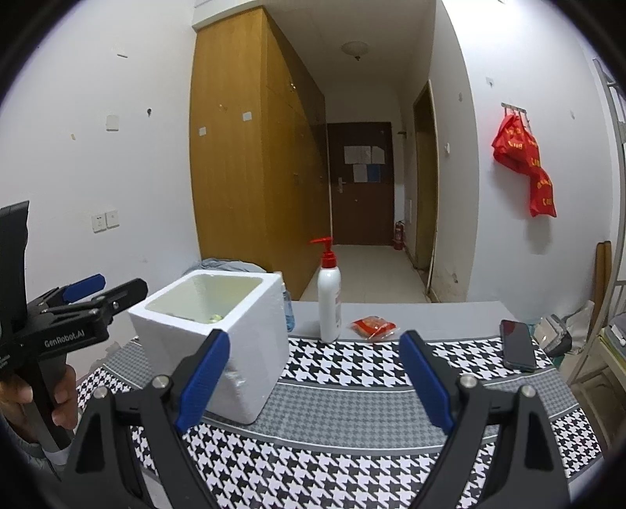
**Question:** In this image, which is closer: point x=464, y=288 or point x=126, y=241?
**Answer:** Point x=126, y=241.

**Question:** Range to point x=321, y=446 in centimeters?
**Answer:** 23.9 centimetres.

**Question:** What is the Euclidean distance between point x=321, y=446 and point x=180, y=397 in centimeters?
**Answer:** 26.0 centimetres.

